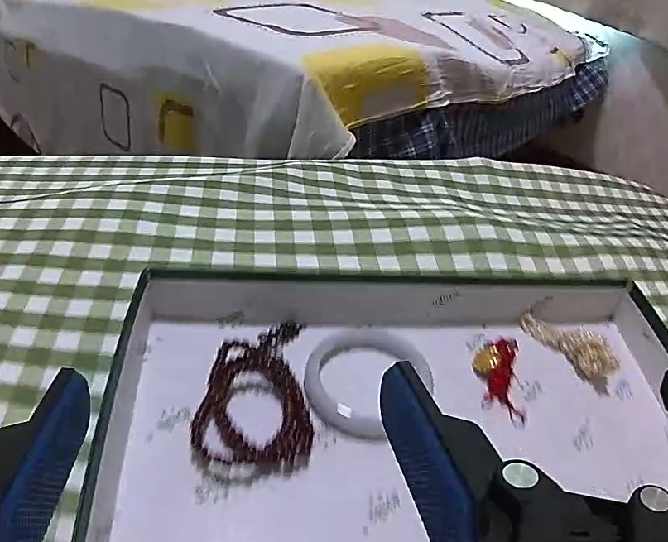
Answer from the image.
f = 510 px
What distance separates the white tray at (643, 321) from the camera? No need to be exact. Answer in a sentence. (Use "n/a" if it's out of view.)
The white tray at (643, 321) sits about 0.31 m away.

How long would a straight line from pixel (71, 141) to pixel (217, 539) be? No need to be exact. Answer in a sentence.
It comes to 0.96 m.

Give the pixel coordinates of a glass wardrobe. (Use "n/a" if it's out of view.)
n/a

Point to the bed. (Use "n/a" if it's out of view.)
(271, 56)

